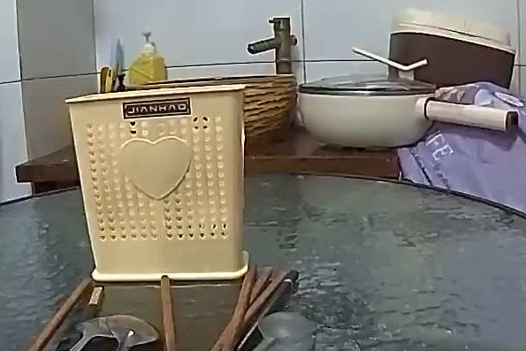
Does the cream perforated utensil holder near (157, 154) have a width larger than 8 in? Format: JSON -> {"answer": false}
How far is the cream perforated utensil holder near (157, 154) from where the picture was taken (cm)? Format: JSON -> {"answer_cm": 42.0}
